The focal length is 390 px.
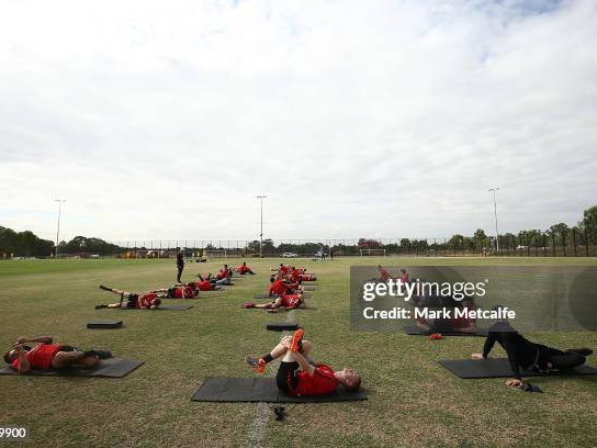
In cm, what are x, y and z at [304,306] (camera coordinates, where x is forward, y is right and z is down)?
(1329, 20, 283)

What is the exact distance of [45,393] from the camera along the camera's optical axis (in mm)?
5348

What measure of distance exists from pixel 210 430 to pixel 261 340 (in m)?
4.23

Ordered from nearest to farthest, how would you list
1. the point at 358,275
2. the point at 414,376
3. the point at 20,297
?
the point at 414,376 < the point at 20,297 < the point at 358,275

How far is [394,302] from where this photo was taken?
1469 centimetres

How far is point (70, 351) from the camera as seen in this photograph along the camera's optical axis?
6.40m

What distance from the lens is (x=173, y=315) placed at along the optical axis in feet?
38.4

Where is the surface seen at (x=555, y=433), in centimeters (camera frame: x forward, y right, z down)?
(427, 277, 226)

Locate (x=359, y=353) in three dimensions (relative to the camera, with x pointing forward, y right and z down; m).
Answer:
(7.53, 1.16, 2.48)

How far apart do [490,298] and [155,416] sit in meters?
13.3

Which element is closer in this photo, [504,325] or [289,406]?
[289,406]

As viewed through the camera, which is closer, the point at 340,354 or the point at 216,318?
the point at 340,354

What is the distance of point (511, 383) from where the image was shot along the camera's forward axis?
5.68m

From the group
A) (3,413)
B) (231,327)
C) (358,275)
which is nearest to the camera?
(3,413)

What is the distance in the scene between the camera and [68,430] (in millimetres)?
4268

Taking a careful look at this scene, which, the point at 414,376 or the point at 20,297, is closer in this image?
the point at 414,376

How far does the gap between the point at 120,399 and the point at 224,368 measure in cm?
178

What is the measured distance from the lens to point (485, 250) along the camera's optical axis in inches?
3091

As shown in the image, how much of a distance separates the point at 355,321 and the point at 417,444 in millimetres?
6629

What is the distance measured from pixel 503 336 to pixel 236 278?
69.9ft

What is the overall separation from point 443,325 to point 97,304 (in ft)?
37.9

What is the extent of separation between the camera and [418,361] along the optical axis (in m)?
6.97

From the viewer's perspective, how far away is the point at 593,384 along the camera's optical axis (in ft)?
18.9
